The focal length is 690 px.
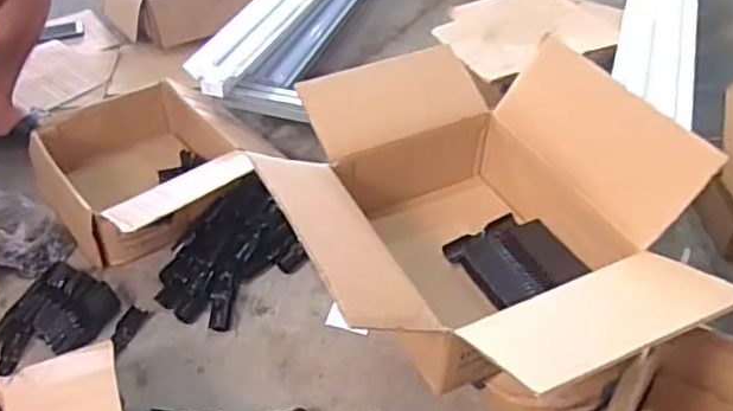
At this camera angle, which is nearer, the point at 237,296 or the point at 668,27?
the point at 237,296

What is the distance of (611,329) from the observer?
28.79 inches

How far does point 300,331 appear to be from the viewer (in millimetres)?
1081

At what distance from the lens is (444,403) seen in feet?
3.260

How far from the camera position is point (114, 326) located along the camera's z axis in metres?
1.055

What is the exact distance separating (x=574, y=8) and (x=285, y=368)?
1.014m

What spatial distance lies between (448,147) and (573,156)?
7.31 inches

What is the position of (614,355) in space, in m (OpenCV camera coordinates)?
(0.233, 0.143, 0.704)

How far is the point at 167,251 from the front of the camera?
3.854 ft

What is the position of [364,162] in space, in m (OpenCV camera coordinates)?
(-0.005, -0.061, 0.987)

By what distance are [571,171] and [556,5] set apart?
0.730m

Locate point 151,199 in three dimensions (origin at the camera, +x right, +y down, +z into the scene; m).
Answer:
(-0.350, -0.009, 1.087)

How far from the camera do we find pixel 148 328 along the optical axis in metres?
1.053

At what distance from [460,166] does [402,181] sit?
101mm

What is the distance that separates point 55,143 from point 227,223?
41.7 cm

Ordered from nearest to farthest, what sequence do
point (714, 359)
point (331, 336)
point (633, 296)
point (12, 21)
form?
point (633, 296) → point (714, 359) → point (331, 336) → point (12, 21)

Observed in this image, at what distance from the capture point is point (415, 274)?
97.8 centimetres

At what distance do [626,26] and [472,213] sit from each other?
1.928ft

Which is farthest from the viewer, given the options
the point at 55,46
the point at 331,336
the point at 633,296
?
the point at 55,46

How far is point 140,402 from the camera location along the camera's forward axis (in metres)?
0.977

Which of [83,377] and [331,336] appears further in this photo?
[331,336]

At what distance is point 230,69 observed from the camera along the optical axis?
131.1 cm

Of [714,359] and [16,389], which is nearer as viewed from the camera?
[16,389]
